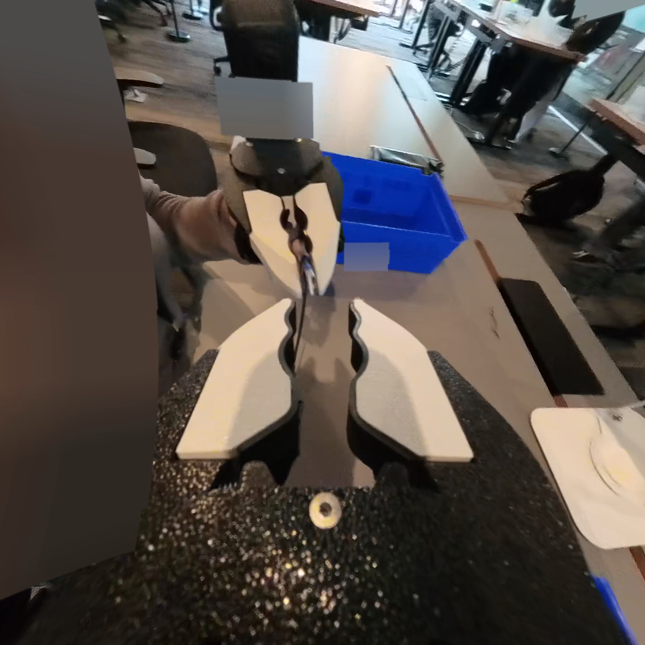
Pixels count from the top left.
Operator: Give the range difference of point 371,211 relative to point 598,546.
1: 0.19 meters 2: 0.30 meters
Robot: 2
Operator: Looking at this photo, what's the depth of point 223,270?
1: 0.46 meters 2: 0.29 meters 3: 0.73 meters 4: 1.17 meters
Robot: 1
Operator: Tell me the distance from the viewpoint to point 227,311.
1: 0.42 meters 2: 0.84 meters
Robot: 1
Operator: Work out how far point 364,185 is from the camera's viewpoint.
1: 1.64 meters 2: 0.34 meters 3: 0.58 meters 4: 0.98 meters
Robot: 3
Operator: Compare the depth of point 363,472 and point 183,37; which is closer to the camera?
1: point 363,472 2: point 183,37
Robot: 1
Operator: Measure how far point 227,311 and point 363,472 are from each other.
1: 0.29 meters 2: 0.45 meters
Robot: 1
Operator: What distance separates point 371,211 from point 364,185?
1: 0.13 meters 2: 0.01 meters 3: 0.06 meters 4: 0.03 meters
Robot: 3
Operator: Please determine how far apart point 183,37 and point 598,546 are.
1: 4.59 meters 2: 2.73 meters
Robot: 1
